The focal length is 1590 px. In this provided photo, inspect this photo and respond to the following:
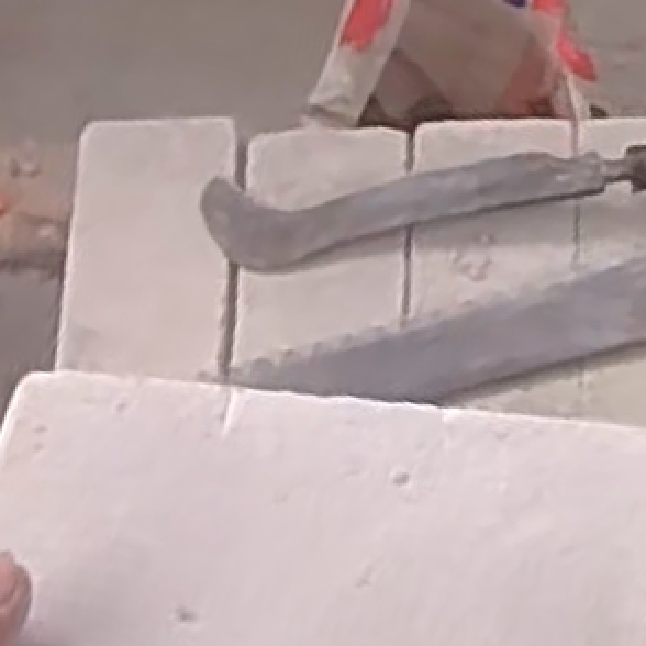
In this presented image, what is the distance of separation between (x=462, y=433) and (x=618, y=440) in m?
0.06

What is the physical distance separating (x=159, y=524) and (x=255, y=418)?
5.2cm

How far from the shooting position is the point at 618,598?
536mm

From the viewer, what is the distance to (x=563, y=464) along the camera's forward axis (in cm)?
56.0

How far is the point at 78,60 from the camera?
5.870ft

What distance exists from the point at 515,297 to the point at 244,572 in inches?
15.28

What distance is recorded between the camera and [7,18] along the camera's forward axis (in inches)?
72.17

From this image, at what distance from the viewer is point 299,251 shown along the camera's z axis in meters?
0.95

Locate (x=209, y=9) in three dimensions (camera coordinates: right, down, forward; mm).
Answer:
(-123, -345, 1781)

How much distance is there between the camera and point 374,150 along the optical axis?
3.260ft

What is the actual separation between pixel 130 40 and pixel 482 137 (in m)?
0.88

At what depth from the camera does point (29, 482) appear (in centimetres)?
58.7

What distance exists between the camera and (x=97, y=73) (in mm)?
1780

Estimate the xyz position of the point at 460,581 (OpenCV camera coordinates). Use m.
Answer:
(0.047, 0.089, 0.548)

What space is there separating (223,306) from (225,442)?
14.44 inches

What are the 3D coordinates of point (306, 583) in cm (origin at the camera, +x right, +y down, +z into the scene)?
(-0.6, 9.1, 55.8)

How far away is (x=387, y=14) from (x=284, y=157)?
28.0 centimetres

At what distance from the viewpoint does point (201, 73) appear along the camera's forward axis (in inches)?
69.29

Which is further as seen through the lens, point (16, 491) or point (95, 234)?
point (95, 234)

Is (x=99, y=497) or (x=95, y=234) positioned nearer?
(x=99, y=497)
